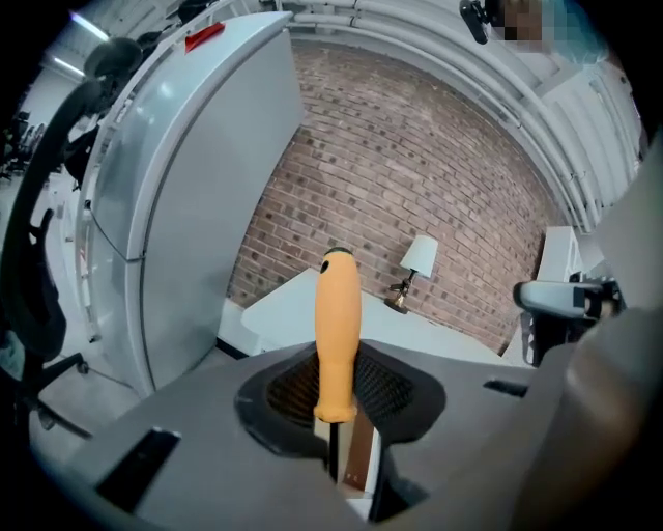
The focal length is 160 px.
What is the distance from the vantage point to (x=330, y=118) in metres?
0.721

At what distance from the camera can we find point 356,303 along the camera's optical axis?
0.092 metres

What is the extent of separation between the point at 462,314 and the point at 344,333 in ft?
3.899

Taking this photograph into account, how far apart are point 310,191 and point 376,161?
0.402 metres

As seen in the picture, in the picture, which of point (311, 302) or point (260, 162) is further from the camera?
point (260, 162)

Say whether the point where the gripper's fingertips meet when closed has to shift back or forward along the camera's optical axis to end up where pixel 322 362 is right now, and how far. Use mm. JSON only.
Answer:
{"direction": "back", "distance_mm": 26}

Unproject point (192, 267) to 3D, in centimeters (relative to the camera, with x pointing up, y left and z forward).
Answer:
(-0.9, 51.0, 45.3)

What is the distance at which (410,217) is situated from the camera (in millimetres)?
784

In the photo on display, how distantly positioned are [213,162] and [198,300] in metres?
0.547

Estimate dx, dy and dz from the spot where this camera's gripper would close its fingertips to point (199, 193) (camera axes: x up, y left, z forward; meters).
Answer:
(0.267, 0.410, 0.251)

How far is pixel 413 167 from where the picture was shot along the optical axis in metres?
0.751

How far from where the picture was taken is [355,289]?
0.095 metres

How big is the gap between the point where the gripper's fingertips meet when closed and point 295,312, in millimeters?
236

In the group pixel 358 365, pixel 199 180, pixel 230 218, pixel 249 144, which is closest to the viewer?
pixel 358 365

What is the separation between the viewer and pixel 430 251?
667 millimetres

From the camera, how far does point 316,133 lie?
0.733 meters

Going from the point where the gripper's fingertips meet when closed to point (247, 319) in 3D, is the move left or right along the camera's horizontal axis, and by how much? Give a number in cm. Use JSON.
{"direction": "left", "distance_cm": 14.4}

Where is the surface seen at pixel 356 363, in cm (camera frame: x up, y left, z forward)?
(-6.1, -1.5, 8.7)

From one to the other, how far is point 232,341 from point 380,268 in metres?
1.000

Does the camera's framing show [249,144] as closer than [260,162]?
Yes

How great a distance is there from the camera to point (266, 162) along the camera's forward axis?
0.605 metres

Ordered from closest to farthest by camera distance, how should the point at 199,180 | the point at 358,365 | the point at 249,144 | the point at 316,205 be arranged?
the point at 358,365 < the point at 199,180 < the point at 249,144 < the point at 316,205

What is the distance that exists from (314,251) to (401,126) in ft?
3.051

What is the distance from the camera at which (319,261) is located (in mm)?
813

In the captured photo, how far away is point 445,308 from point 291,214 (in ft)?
3.526

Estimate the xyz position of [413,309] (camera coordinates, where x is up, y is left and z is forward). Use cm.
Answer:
(-26.5, -47.2, 84.1)
